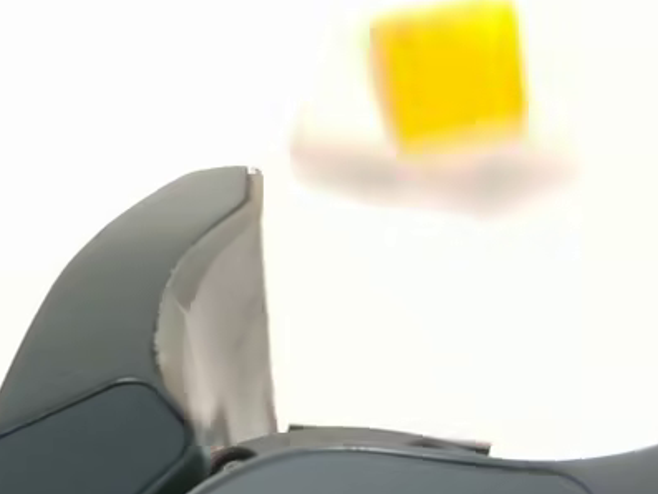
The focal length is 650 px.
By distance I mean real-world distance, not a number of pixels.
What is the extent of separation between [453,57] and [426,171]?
62mm

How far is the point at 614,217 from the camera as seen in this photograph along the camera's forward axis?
27.1cm

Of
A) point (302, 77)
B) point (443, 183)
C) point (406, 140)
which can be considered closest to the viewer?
point (406, 140)

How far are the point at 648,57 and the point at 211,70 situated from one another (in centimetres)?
15.9

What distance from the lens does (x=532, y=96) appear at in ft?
0.814

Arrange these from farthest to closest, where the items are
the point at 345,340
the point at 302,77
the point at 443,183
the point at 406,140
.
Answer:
the point at 345,340 → the point at 443,183 → the point at 302,77 → the point at 406,140

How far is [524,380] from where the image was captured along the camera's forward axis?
30.3 cm

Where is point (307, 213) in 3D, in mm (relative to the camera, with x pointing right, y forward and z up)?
(-9, 263, 14)

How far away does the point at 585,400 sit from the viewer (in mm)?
309

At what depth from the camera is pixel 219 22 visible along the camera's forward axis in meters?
0.230

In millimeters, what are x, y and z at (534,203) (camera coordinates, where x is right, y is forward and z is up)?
(81, 266, 18)

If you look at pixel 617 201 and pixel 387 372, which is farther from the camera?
pixel 387 372

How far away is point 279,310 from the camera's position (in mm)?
282

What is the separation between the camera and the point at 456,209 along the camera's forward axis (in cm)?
26.6

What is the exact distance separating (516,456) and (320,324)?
0.120 metres

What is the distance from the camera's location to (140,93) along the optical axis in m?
0.239

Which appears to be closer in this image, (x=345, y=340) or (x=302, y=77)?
(x=302, y=77)

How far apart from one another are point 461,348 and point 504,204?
0.226 feet

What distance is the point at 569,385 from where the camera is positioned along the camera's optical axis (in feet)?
1.001

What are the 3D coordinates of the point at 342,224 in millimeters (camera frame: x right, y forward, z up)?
(5, 266, 9)

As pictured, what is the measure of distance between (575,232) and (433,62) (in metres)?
0.109

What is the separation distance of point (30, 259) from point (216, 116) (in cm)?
10.4

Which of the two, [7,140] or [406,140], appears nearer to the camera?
[406,140]
